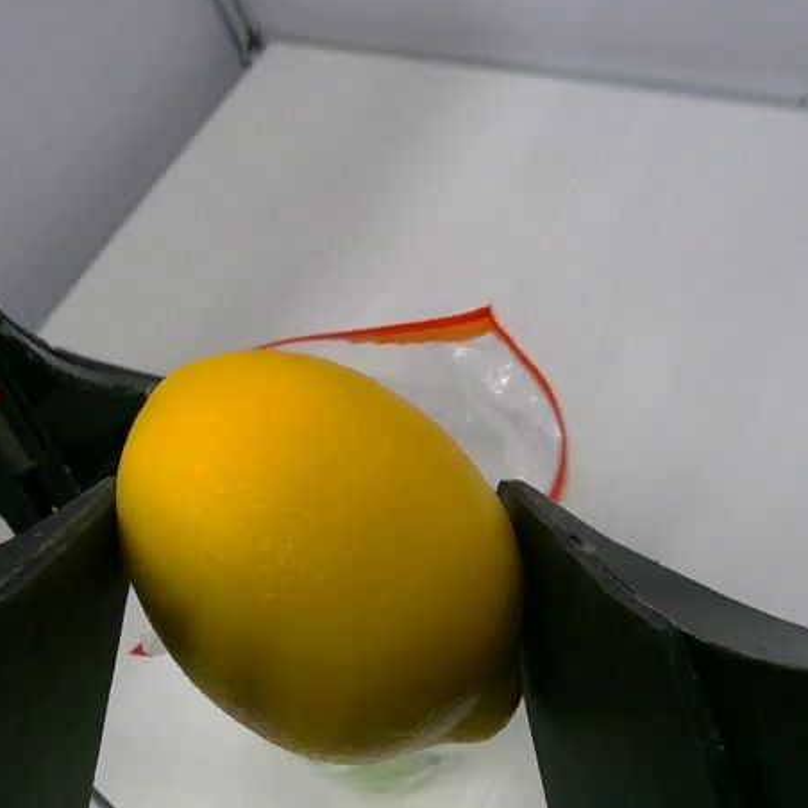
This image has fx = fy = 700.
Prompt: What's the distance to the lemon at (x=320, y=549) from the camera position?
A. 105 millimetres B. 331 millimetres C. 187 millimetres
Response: A.

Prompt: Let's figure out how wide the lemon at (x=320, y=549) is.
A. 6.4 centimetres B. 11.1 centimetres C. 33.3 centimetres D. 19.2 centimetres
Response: A.

